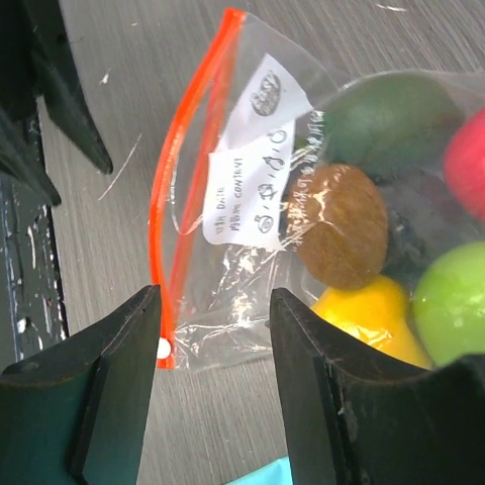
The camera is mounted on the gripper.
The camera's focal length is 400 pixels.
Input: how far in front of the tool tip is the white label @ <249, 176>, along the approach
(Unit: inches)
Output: 3.6 in.
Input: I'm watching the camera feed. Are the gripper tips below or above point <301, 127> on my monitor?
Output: Below.
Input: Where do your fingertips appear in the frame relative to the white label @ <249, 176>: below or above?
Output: Below.
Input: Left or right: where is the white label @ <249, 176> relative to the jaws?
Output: Right.
